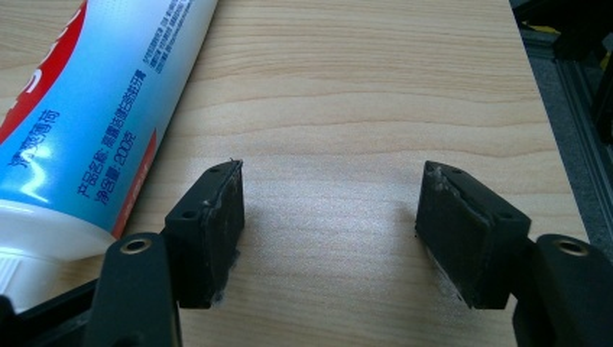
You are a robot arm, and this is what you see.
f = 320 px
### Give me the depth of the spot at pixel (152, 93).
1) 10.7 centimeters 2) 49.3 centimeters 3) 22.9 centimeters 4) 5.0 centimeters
1) 10.7 centimeters

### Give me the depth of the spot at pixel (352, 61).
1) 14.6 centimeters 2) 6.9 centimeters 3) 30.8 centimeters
1) 14.6 centimeters

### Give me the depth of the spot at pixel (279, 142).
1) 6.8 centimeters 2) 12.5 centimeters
2) 12.5 centimeters

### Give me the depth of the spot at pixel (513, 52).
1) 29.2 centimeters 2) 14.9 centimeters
2) 14.9 centimeters

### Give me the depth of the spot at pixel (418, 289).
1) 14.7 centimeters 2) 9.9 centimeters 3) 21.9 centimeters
2) 9.9 centimeters

